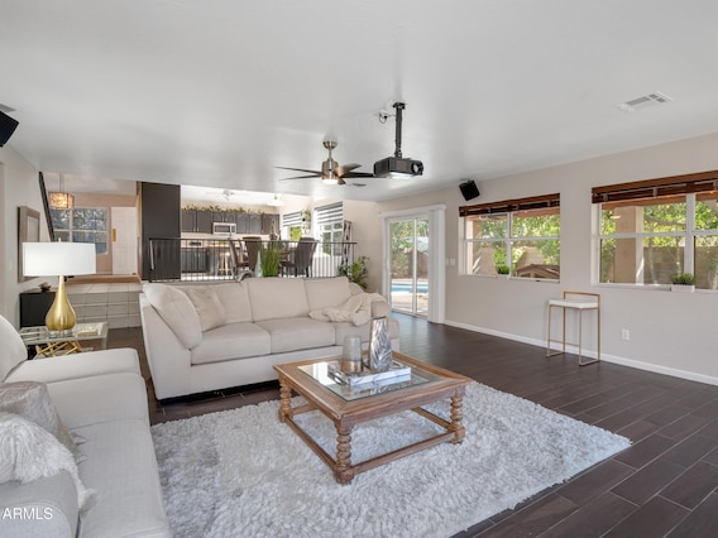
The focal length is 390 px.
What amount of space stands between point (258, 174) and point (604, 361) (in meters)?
5.07

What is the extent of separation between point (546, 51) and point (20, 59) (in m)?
3.08

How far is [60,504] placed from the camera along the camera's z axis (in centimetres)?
96

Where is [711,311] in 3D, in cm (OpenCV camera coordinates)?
(334, 40, 364)

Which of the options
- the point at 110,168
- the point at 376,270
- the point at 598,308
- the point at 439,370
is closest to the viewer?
the point at 439,370

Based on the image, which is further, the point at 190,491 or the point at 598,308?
the point at 598,308

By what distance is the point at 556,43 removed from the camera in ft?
7.00

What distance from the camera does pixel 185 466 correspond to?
2189 millimetres

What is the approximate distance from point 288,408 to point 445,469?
44.5 inches

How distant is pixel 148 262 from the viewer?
777cm

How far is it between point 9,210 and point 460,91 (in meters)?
4.77

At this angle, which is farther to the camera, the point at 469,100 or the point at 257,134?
the point at 257,134

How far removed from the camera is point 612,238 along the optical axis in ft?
14.7

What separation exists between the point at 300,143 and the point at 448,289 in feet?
12.3

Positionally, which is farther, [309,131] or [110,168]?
[110,168]

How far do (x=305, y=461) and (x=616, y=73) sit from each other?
3057 mm

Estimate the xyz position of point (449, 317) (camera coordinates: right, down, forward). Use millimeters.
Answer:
(1547, 830, 6653)

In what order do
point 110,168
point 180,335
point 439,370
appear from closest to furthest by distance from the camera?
point 439,370 < point 180,335 < point 110,168

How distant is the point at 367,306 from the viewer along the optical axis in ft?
13.7

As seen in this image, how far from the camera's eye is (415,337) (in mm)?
5596

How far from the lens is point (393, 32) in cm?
205

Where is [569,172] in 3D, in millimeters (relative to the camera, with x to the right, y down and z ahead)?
(2610, -1198, 4795)

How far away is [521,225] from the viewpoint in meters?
5.56
